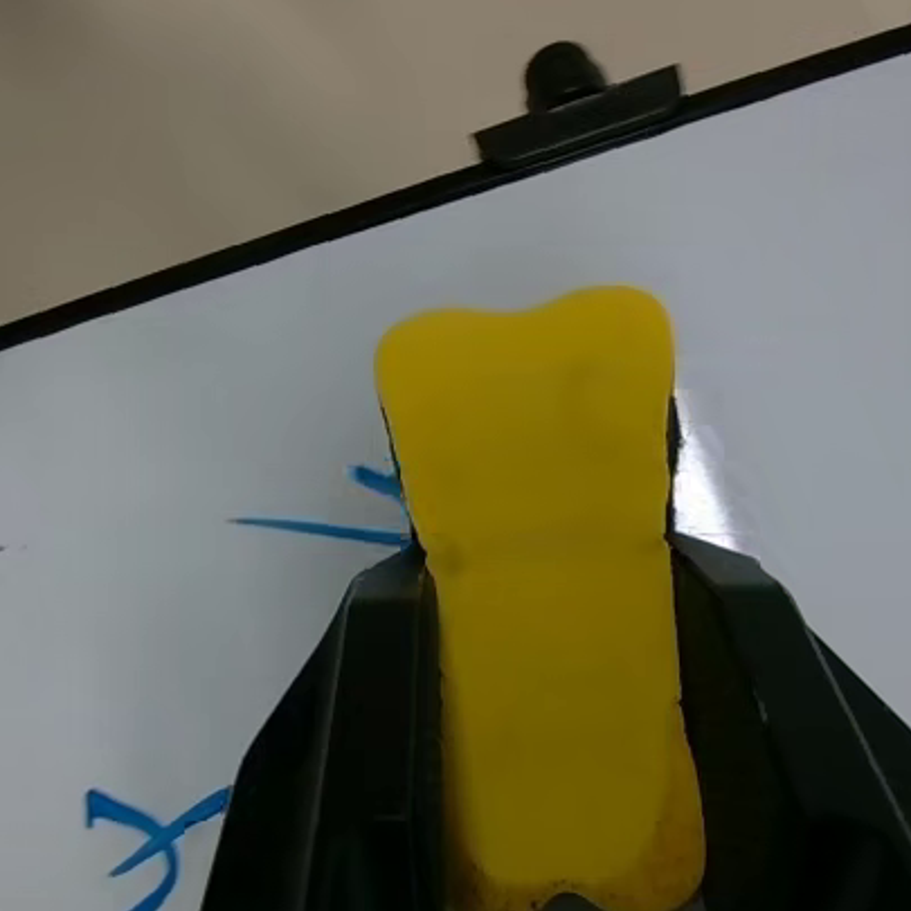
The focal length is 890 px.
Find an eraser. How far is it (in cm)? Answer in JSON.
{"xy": [552, 565], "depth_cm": 9.0}
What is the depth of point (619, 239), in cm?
13.3
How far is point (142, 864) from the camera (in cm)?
11.6
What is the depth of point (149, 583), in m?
0.129
